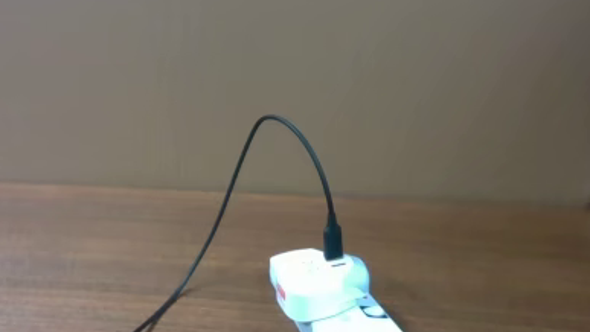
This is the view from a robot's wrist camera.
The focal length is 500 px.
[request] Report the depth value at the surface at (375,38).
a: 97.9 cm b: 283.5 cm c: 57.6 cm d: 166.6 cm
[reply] c
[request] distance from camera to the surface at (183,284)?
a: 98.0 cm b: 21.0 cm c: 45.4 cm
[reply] c
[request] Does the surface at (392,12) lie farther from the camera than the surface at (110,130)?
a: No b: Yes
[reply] a
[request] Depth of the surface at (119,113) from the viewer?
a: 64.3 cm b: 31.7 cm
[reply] a
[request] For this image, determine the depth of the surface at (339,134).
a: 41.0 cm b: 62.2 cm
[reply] b
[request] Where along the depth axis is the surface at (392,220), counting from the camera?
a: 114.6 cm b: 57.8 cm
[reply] b
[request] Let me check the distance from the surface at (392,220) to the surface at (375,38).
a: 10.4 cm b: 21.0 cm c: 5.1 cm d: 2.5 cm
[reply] b
